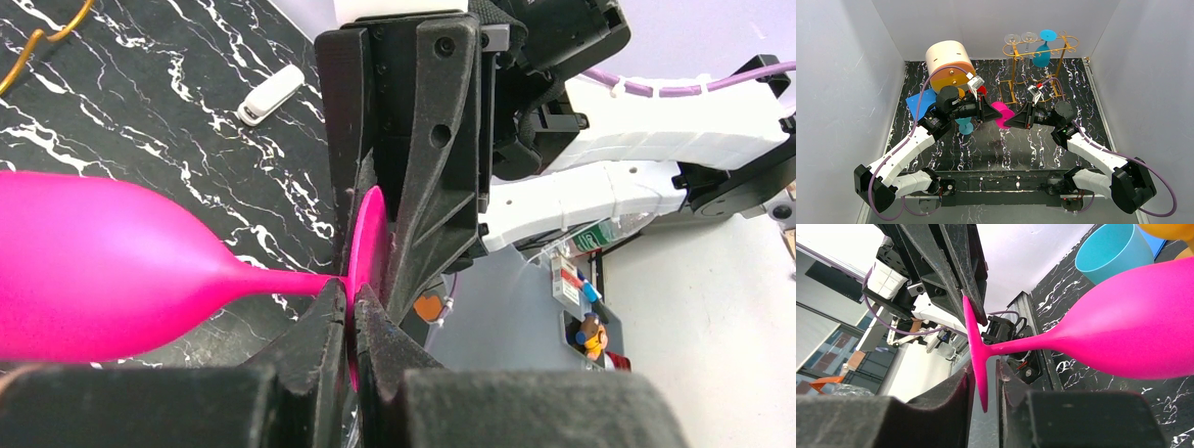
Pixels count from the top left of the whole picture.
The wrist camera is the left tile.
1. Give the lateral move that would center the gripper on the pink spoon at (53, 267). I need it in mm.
Left 99 millimetres
